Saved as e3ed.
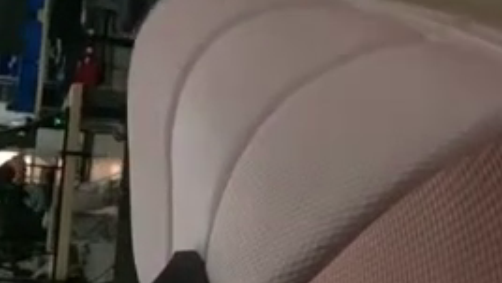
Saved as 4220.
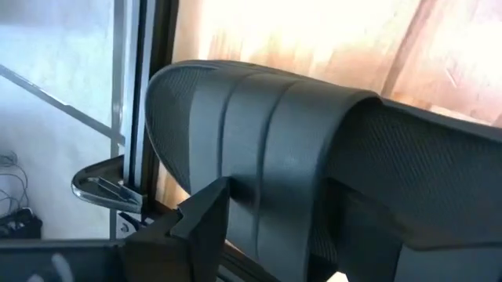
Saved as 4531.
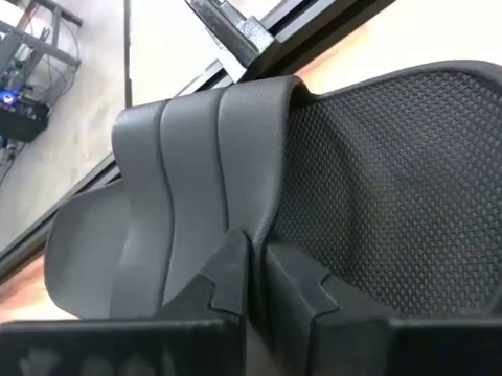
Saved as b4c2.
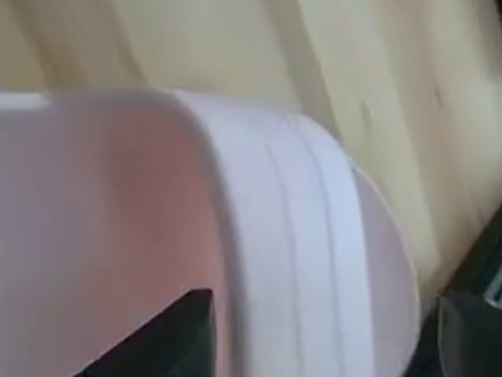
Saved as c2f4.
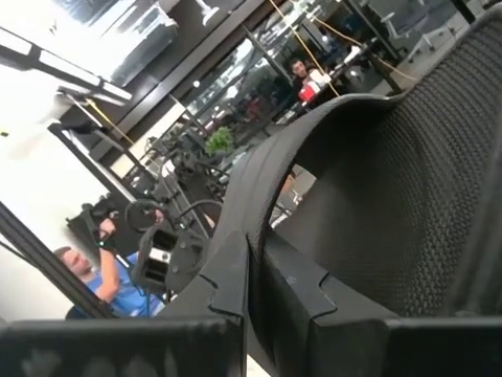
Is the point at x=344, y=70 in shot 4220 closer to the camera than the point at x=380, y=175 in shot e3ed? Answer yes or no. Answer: No
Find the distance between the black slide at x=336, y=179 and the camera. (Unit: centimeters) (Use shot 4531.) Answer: 11.2 cm
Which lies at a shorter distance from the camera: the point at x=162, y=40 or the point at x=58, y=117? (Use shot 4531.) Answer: The point at x=162, y=40
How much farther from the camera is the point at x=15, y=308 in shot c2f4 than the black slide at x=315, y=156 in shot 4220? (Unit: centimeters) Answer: 385.9 cm
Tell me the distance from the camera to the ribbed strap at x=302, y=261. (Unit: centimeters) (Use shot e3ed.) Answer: 8.4 cm
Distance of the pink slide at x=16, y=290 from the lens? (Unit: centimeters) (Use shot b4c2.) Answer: 13.9 cm
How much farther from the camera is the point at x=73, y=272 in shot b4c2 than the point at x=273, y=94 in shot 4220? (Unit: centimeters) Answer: 4.2 cm
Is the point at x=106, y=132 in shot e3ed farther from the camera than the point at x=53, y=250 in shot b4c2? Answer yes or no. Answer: Yes
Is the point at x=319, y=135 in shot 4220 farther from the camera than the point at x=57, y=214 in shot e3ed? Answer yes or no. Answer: No
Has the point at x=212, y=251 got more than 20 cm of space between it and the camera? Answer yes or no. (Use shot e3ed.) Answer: No
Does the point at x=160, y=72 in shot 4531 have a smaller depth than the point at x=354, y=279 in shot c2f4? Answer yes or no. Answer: No
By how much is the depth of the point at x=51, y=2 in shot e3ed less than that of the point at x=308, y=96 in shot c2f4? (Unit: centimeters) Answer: 156.6 cm
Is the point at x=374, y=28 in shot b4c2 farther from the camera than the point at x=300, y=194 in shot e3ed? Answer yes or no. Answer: Yes
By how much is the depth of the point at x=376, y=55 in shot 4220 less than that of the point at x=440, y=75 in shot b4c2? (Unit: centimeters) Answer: 15.5 cm
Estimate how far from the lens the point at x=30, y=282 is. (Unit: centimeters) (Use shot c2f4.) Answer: 393.5 cm
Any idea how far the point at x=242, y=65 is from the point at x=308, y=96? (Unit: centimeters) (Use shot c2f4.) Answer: 101.8 cm
